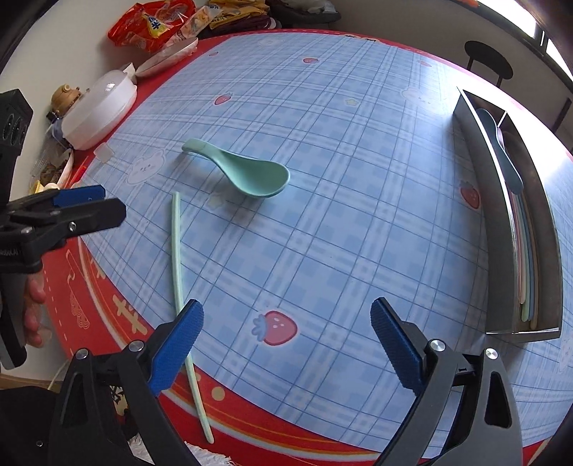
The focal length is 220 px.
Length of the straight line joining the spot at pixel 410,338 and the spot at pixel 238,287 (cm)?
=> That's roughly 12.1 cm.
Length of the straight line joining the spot at pixel 373,396 and the spot at pixel 307,82 (cm)?
=> That's roughly 34.8 cm.
Length of the straight line joining the spot at pixel 256,68 and the spot at pixel 237,170 (cm)?
=> That's roughly 24.6 cm.
what is distance of the spot at pixel 373,396 to the camera
(Unit: cm)
=> About 11.3 cm from the camera.
How far does the spot at pixel 232,176 lie from the point of view of this shot (cm)?
=> I'd estimate 17.8 cm.
For this image, determine the depth of the spot at pixel 410,338. (Unit: cm)
=> I'd say 7.0 cm.
How far does the spot at pixel 307,82 lie from the point of view of this shot (cm)?
=> Somewhere near 24.5 cm.
How far away does the spot at pixel 237,170 sit from the point where this was shot (cm)?
=> Its depth is about 18.1 cm.
